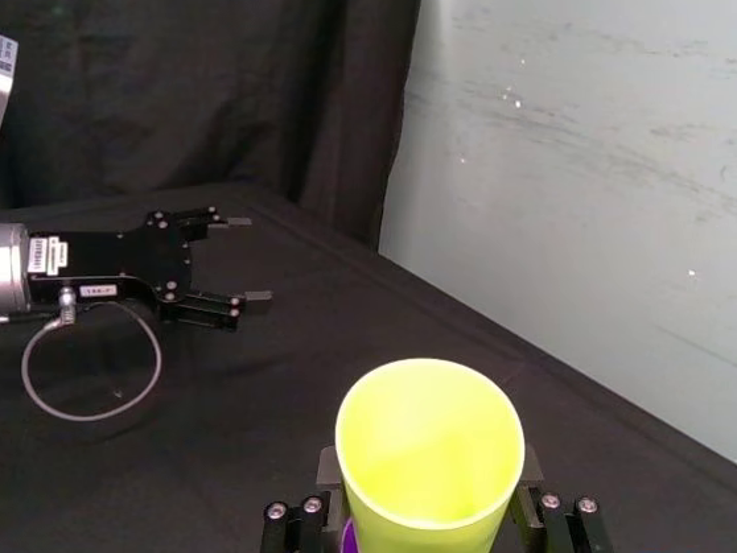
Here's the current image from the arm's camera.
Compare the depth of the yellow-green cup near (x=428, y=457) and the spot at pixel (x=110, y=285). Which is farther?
The spot at pixel (x=110, y=285)
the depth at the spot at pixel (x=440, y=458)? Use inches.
7.2 inches
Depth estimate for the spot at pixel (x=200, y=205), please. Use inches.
30.2 inches
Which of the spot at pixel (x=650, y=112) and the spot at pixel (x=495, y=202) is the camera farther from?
The spot at pixel (x=495, y=202)
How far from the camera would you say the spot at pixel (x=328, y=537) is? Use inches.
5.7 inches
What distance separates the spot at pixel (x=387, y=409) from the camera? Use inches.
6.9 inches
